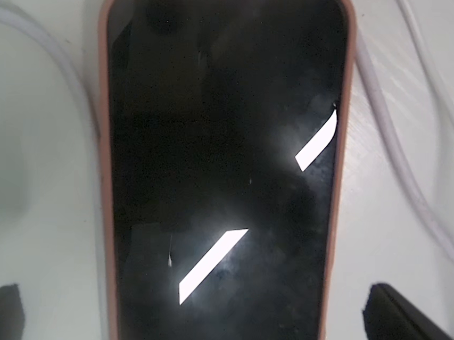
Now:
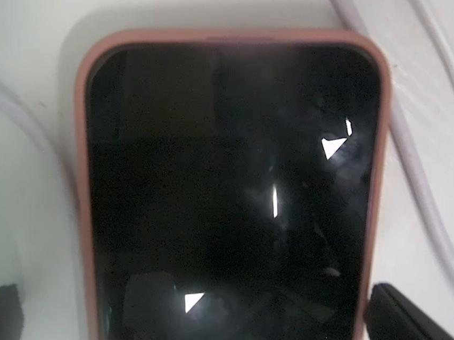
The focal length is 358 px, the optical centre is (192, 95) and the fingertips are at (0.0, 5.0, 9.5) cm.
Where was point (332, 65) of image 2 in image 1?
[308, 7]
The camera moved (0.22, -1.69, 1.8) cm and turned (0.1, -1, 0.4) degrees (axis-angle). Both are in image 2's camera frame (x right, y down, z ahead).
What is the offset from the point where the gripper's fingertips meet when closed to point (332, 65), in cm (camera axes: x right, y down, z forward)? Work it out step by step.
Match in image 1: (308, 7)
Lens distortion: small, but non-square pixels can throw off triangulation
Depth ≈ 8.2 cm
Right of the camera = (x - centre x) × depth / focal length = (332 - 192) × 8.2 / 358 = 3.2 cm
Down from the camera = (y - centre y) × depth / focal length = (65 - 95) × 8.2 / 358 = -0.7 cm
Offset = (right, down, depth) - fingertips = (3.2, -0.7, 8.2) - (0.0, 5.0, 9.5) = (3.2, -5.7, -1.3) cm
Is that point where the fingertips would close? no
